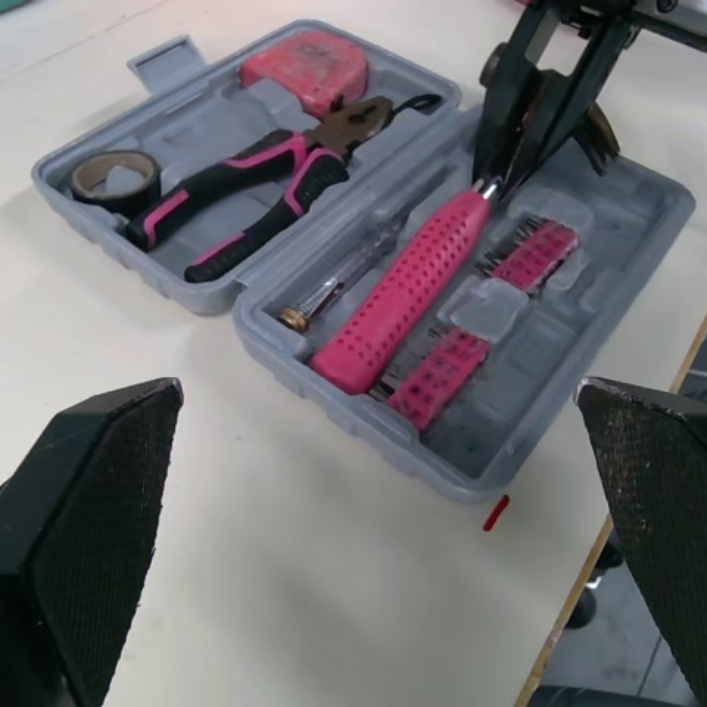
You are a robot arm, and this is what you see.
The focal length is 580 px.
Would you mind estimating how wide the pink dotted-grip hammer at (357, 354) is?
0.9 in wide.

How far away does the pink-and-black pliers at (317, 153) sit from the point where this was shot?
Looks like 11.2 in.

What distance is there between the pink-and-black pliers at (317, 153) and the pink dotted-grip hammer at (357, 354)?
About 4.7 in.

